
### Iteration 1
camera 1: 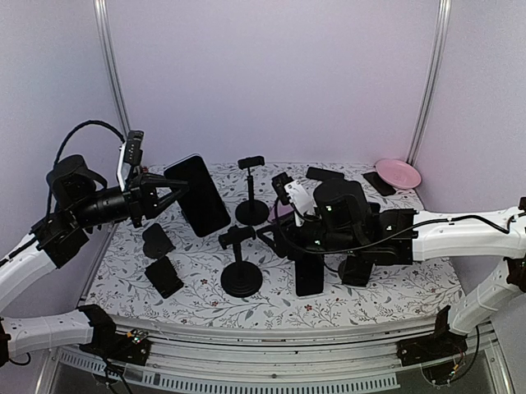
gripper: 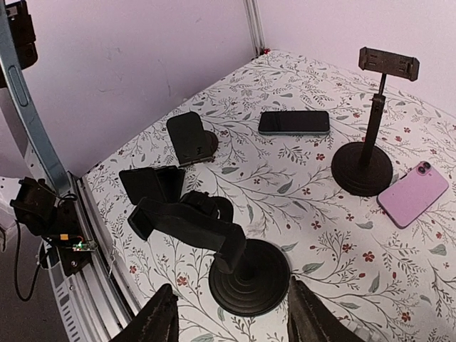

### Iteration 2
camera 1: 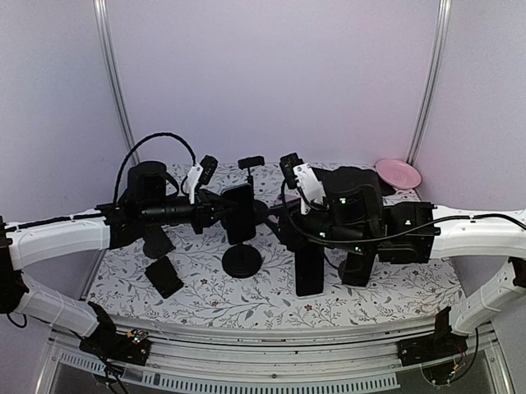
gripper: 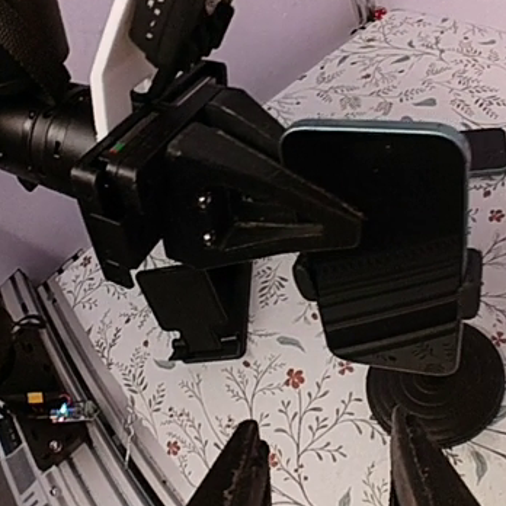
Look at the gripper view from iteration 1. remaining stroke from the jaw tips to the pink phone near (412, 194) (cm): 20.4
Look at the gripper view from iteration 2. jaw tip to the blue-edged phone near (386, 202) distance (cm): 10.6
